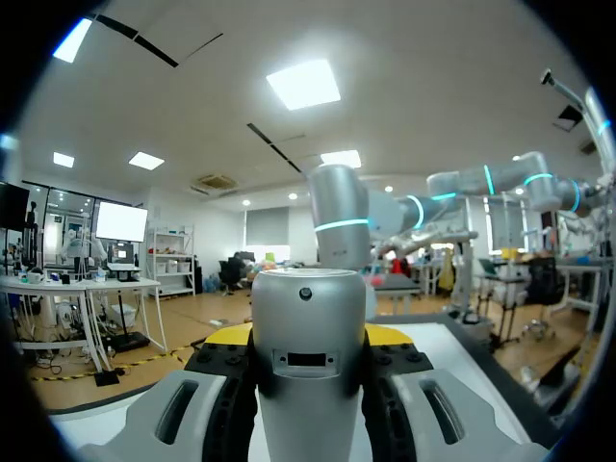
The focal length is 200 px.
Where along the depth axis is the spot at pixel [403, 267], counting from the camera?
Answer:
154in or so.
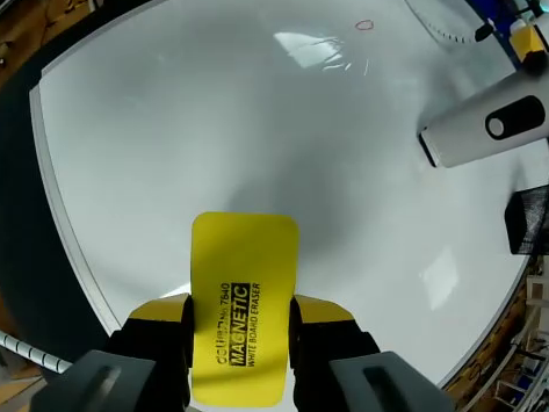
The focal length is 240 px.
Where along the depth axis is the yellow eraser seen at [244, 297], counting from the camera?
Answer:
4in or so.
